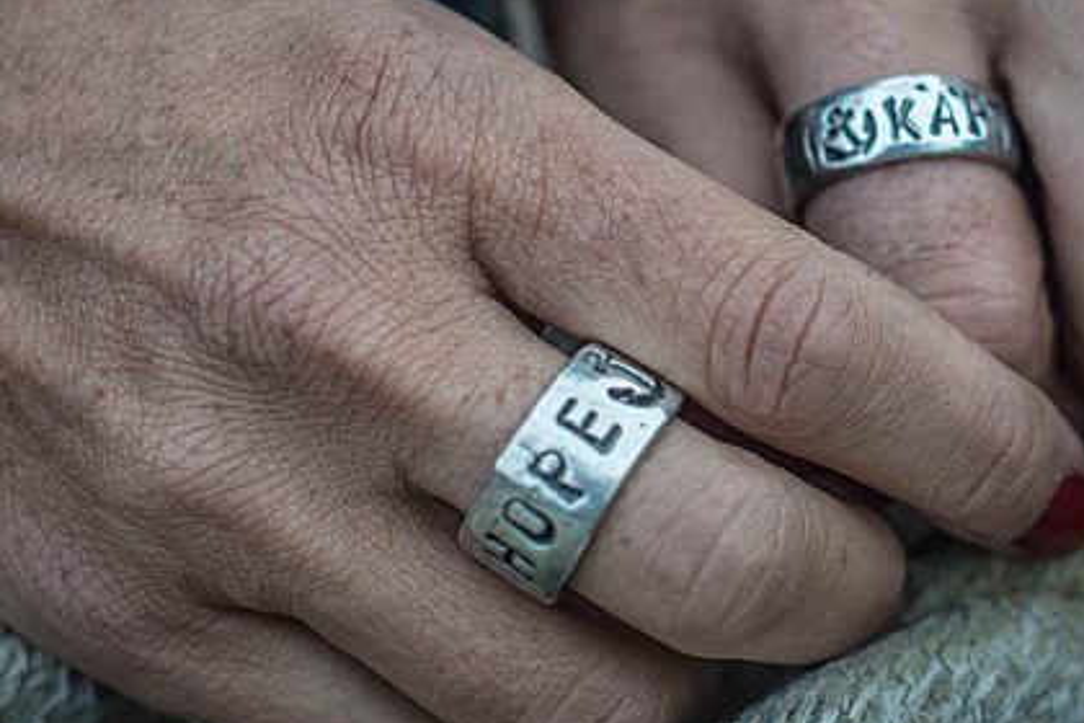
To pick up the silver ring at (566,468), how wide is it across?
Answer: 0.9cm, roughly.
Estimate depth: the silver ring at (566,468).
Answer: Roughly 19.4cm.
